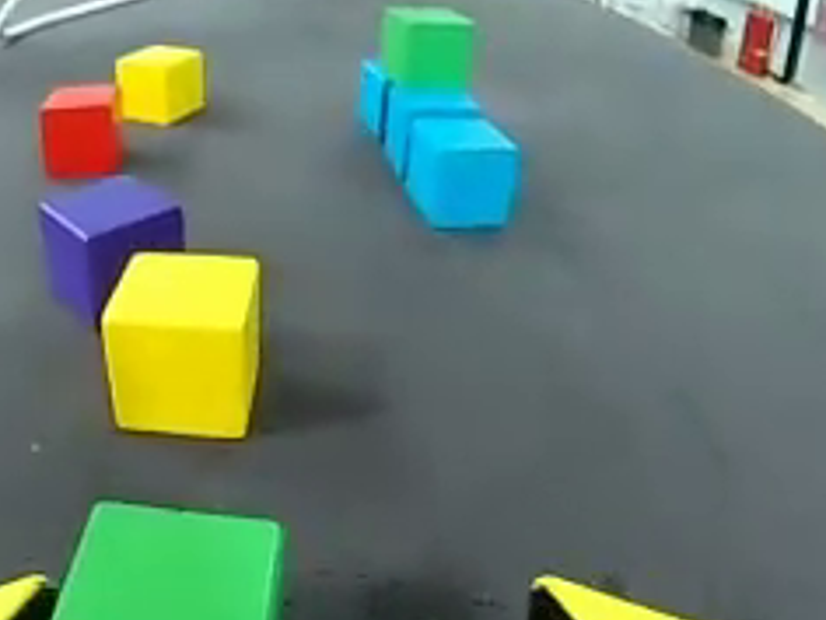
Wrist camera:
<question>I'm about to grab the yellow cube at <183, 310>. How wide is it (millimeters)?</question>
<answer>About 32 millimetres</answer>
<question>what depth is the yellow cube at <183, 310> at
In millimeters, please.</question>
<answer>About 151 millimetres</answer>
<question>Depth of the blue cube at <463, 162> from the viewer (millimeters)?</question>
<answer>About 240 millimetres</answer>
